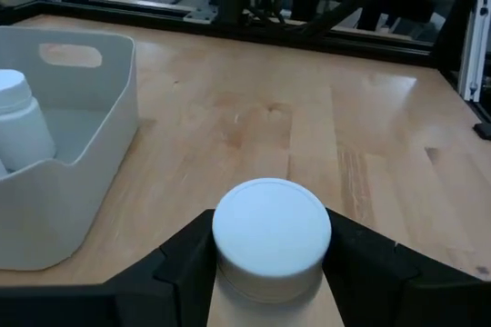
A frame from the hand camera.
[request] To set a sponge in the opposite half of the image from the bottle at (9, 116), should the robot put it in the left or right half? Answer in JSON.
[reply] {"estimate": "right"}
[request] If the bottle at (9, 116) were moved to the opposite side of the gripper, would it then be to the left of the gripper from the camera's view? Answer in JSON.
[reply] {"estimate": "no"}
